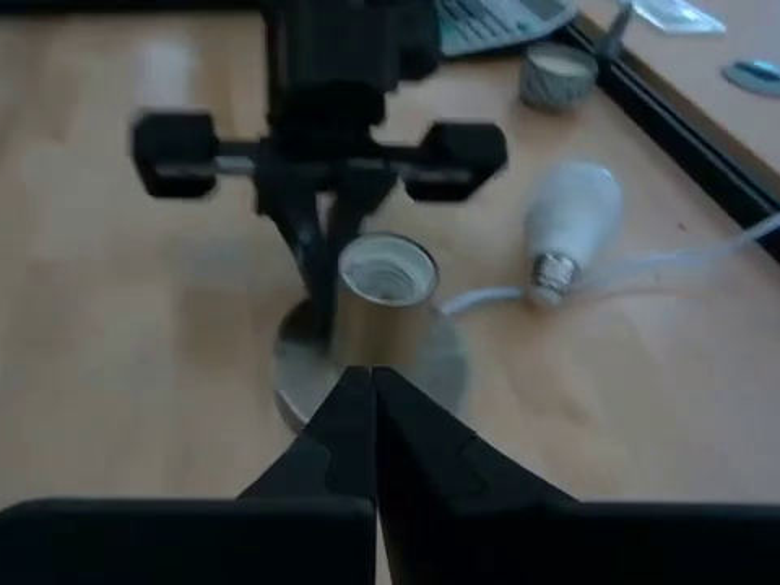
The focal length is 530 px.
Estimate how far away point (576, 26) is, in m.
0.543
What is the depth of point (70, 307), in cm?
29.7
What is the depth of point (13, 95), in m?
0.452
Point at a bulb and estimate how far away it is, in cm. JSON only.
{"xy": [574, 218], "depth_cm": 29.1}
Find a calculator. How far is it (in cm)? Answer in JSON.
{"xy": [486, 25], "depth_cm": 52.3}
